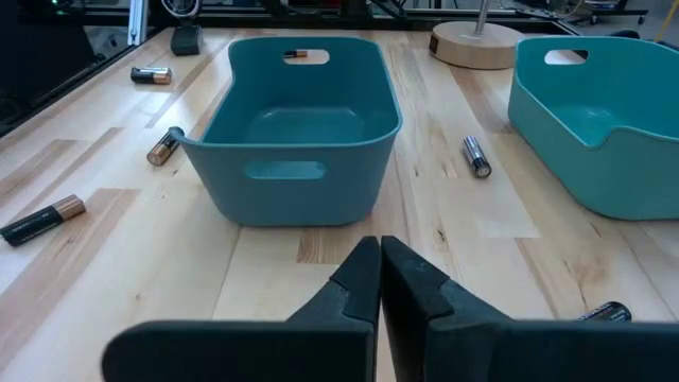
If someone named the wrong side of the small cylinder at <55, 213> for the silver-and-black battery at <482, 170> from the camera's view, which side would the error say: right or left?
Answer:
left
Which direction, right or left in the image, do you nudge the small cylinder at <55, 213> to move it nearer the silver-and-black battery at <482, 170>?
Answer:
right
